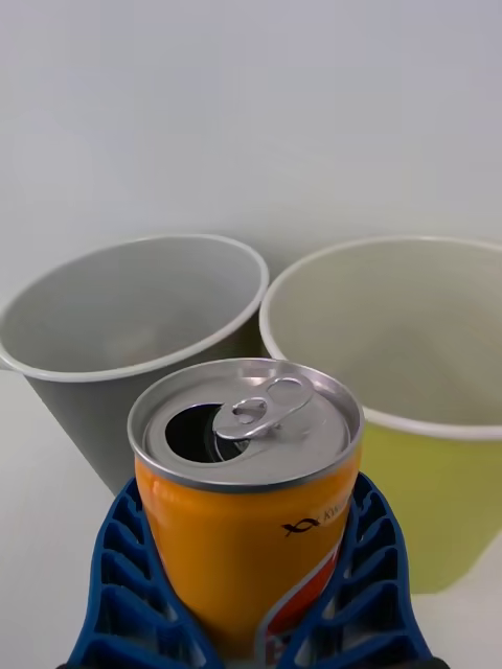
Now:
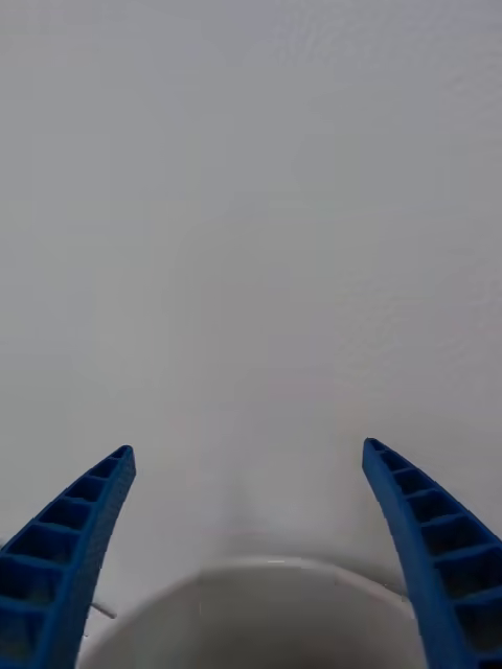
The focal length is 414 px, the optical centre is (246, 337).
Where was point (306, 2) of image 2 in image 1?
out of view
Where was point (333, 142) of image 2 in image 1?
out of view
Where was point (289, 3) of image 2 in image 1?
out of view
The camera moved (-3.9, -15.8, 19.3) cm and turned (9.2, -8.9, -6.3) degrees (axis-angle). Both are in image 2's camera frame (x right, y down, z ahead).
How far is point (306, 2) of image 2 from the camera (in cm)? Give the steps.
In image 1: out of view, so can't triangulate
Depth by eye ≈ 18.4 cm
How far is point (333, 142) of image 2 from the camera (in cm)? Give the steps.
In image 1: out of view, so can't triangulate
Depth by eye ≈ 18.9 cm
